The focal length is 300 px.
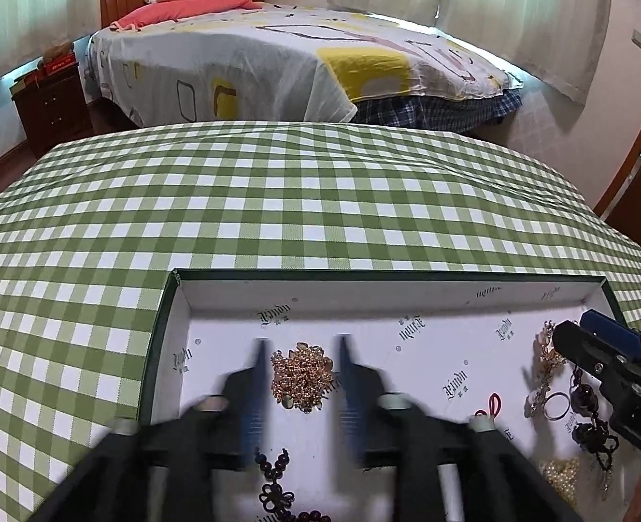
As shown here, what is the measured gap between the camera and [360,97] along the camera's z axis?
409 millimetres

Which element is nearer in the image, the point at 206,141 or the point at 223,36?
the point at 206,141

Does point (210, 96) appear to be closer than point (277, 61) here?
No

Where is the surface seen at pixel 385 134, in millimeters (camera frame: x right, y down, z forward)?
(83, -158, 342)

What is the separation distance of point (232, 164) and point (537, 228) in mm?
303

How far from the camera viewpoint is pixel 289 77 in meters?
0.366

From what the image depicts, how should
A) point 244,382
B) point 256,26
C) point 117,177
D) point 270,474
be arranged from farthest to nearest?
1. point 256,26
2. point 117,177
3. point 270,474
4. point 244,382

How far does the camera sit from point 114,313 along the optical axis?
0.465 feet

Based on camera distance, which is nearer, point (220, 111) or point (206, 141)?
point (206, 141)

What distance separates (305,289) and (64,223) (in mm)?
218

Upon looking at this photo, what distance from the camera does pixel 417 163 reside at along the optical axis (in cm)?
28.7

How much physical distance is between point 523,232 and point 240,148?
28.4cm

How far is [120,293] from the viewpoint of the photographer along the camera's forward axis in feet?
0.493

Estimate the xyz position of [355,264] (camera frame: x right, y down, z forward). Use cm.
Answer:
(2.2, 0.2, 18.7)

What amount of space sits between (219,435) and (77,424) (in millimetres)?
118

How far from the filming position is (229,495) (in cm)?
9.3

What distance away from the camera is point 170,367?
0.114m

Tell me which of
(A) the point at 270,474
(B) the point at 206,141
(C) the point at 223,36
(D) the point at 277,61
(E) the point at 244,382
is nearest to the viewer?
(E) the point at 244,382

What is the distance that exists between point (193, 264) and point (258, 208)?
65 mm

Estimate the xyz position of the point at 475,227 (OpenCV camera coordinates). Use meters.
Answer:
(0.131, -0.029, 0.225)

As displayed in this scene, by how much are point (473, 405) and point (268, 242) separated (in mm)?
159

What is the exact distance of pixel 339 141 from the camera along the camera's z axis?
30.5 cm

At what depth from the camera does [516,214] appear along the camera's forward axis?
247 mm
